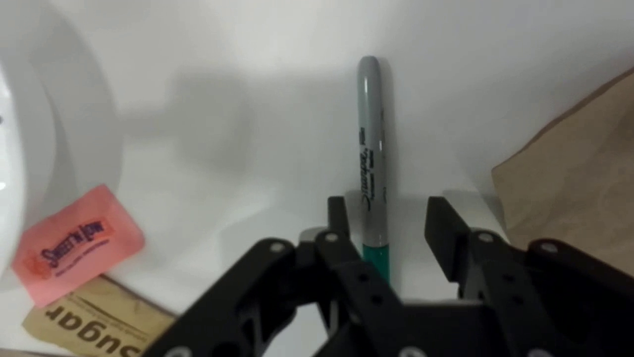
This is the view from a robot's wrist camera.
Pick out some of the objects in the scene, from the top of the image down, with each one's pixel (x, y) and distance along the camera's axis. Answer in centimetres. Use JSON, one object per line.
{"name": "brown paper bag", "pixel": [573, 183], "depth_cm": 18.2}
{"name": "pink sweetener packet", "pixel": [73, 246], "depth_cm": 17.3}
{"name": "gray sharpie marker", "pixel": [375, 249], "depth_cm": 18.0}
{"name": "brown sugar packet", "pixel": [101, 317], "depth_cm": 18.1}

